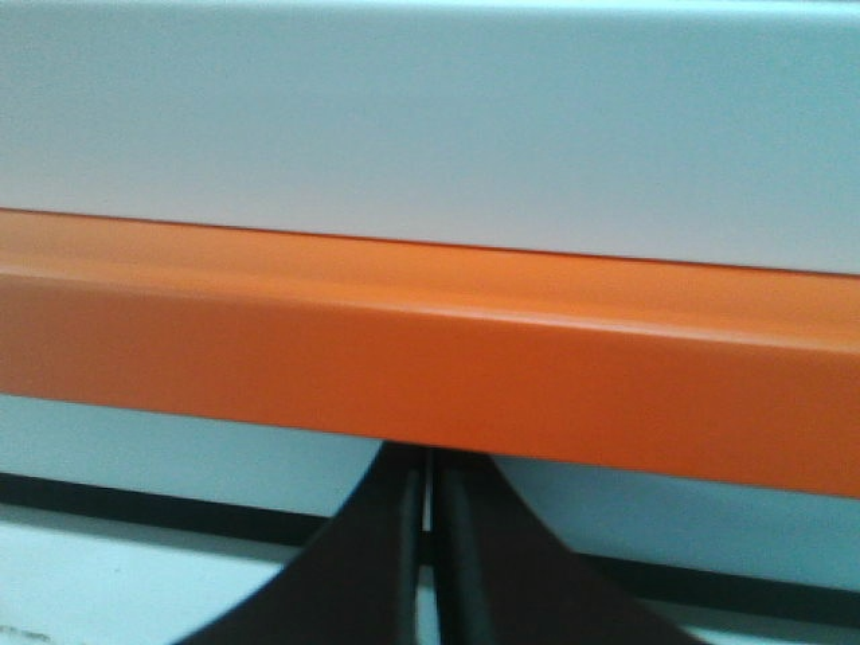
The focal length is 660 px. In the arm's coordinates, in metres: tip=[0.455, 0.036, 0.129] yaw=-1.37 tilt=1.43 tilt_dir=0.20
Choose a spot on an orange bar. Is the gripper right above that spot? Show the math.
Orange bar: pixel (430, 351)
Going straight down, the gripper lands at: (431, 466)
Error right in the image ≈ 0.000 m
Error up in the image ≈ -0.019 m (measured parallel to the ground, though from here the point appears above the landing spot)
Image right, in the arm's axes = (cos(yaw), sin(yaw)) = (cos(-1.37), sin(-1.37)) = (0.199, -0.980)
Image up, in the arm's axes = (-sin(yaw), cos(yaw)) = (0.980, 0.199)
Move = error right * image right + error up * image up = 0.000 * (0.199, -0.980) + (-0.019) * (0.980, 0.199) = (-0.019, -0.004) m
Goal = tip + move = (0.455, 0.036) + (-0.019, -0.004) = (0.436, 0.032) m
Length of the move = sqrt((-0.019)^2 + (-0.004)^2) = 0.019 m
Lined up (within 0.02 m)? 0.019 < 0.02, so yes
